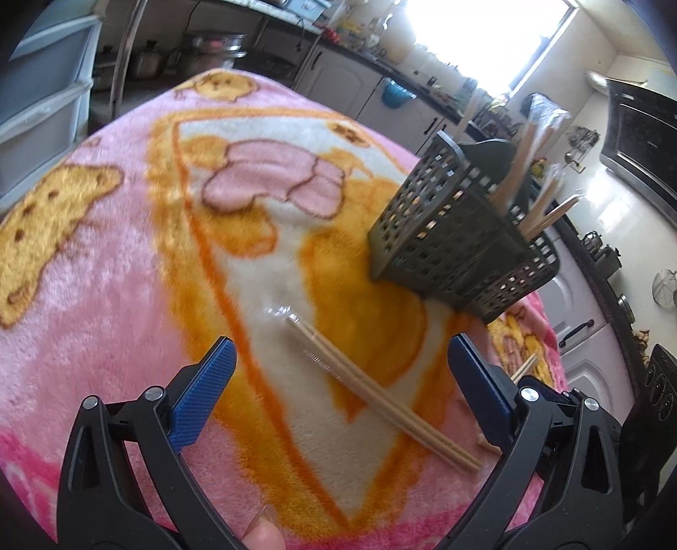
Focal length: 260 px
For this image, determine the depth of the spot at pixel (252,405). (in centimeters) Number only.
11.5
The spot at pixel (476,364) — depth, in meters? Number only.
0.083
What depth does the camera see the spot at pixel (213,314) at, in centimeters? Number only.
13.5
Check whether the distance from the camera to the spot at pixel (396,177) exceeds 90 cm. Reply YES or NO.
NO
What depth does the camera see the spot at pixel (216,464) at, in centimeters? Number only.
8.7
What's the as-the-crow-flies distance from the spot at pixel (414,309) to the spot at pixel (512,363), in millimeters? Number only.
172
